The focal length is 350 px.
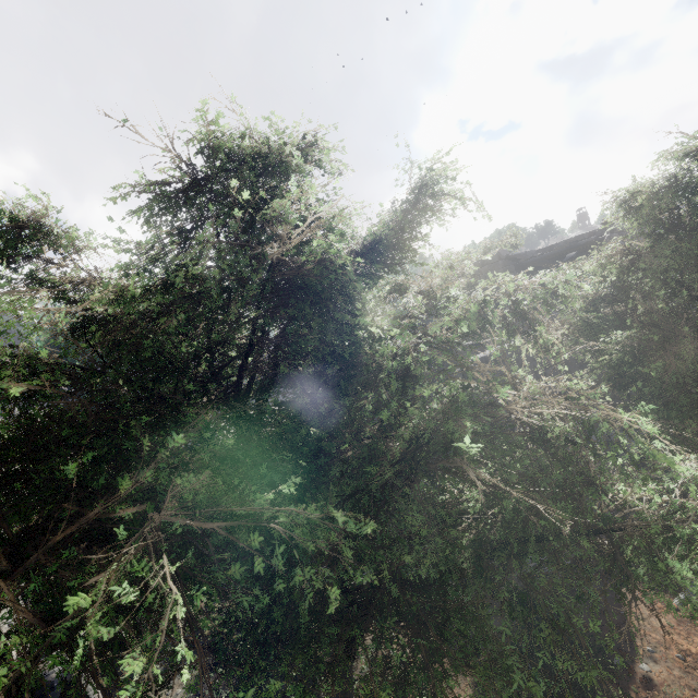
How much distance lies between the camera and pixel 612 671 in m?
6.07

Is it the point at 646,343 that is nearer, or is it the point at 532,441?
the point at 532,441

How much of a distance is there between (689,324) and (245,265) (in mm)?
6249

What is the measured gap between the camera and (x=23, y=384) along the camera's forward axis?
92.2 inches

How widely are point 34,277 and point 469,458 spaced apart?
565cm

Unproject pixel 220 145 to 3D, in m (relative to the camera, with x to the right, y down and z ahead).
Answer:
(-1.08, -1.72, 2.95)

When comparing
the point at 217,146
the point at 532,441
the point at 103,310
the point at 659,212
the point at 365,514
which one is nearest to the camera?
the point at 365,514

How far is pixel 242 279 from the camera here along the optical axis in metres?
2.71

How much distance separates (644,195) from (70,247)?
876 centimetres

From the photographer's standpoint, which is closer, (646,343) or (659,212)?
(646,343)

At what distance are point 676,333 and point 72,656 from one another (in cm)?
720

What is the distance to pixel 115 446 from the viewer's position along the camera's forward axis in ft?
8.45

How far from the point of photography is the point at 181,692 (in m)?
7.30

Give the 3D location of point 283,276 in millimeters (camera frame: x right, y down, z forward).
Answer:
(-619, -680, 3271)

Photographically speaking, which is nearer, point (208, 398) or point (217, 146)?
point (217, 146)

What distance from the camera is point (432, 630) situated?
245 centimetres

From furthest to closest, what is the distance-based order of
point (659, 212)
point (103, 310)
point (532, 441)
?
point (659, 212) > point (103, 310) > point (532, 441)

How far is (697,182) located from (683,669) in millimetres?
8059

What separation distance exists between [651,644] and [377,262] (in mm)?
8327

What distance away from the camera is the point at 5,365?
3.07 metres

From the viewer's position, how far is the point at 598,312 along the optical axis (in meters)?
7.54

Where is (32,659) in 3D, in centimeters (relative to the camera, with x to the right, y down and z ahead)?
(-98, 96, 108)

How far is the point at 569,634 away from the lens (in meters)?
2.70
